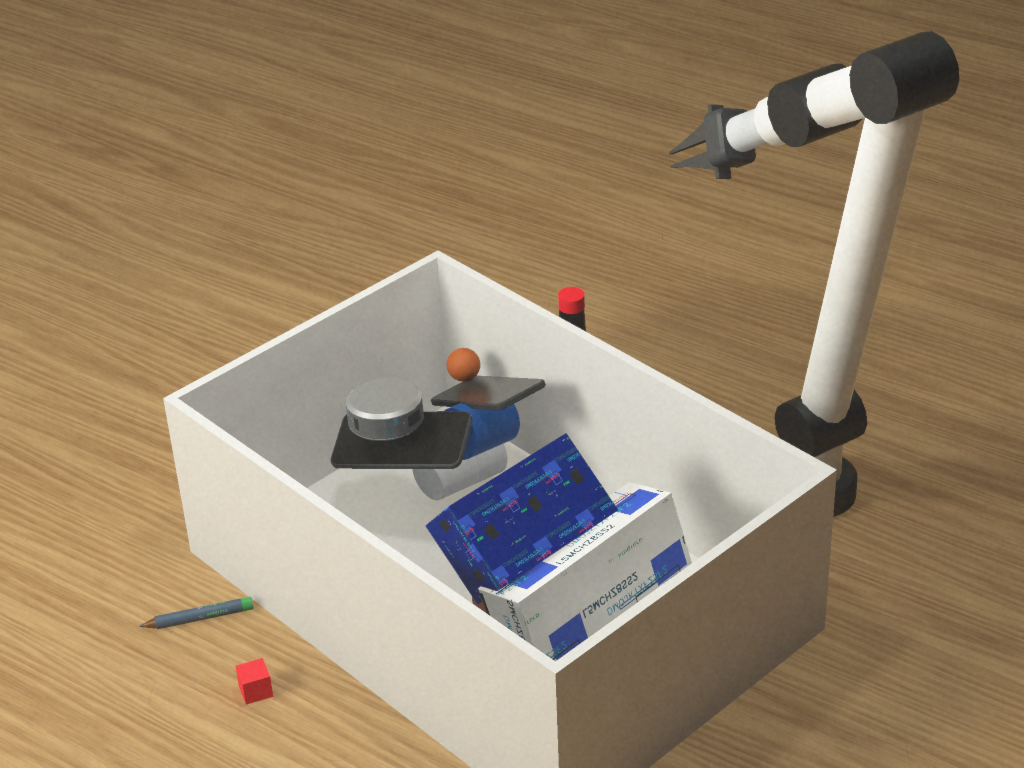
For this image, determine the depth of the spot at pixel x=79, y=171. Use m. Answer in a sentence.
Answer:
The spot at pixel x=79, y=171 has a depth from the camera of 2.98 m.
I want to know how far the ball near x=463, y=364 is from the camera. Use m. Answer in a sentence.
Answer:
In this image, the depth of the ball near x=463, y=364 is roughly 2.31 m.
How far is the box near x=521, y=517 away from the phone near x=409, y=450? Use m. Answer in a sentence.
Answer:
Going straight from the box near x=521, y=517 to the phone near x=409, y=450 covers 0.26 m.
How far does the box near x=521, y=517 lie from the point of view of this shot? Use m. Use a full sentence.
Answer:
The camera's distance to the box near x=521, y=517 comes out to 1.98 m.
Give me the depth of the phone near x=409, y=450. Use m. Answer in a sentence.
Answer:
In this image, the depth of the phone near x=409, y=450 is roughly 2.21 m.
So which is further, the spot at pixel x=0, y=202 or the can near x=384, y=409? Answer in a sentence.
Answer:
In terms of distance to the camera, between the spot at pixel x=0, y=202 and the can near x=384, y=409 the larger belongs to the spot at pixel x=0, y=202.
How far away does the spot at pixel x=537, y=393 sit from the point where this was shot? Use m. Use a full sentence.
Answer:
The camera's distance to the spot at pixel x=537, y=393 comes out to 2.32 m.
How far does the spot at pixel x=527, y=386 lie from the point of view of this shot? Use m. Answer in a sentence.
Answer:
The range from the camera to the spot at pixel x=527, y=386 is 2.22 m.
